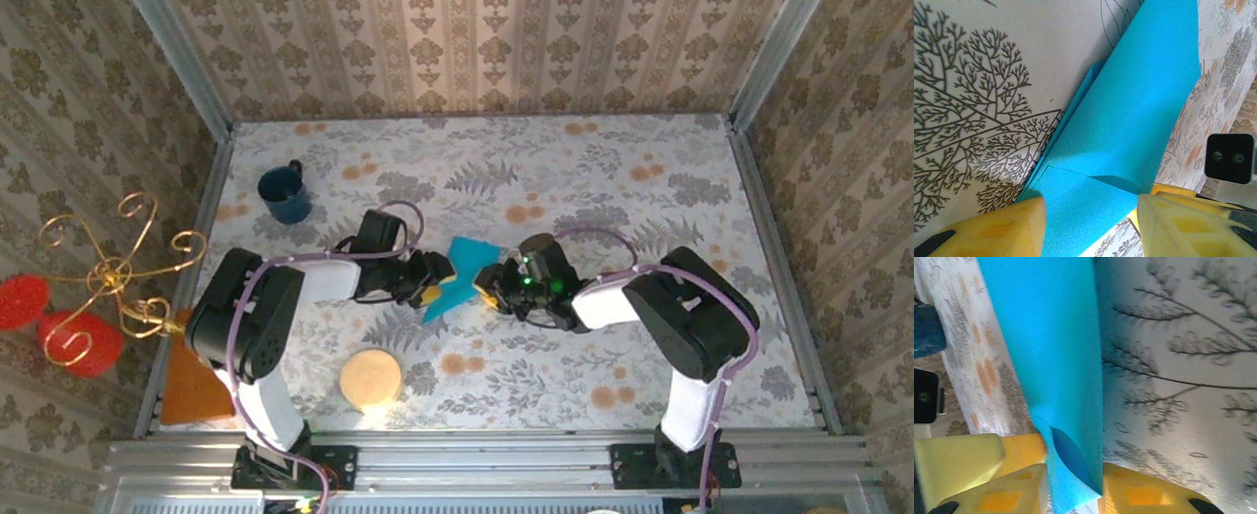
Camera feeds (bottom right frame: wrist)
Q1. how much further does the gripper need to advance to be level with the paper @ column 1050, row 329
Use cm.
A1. approximately 2.8 cm

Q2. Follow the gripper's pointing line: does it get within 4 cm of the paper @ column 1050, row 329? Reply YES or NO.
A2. NO

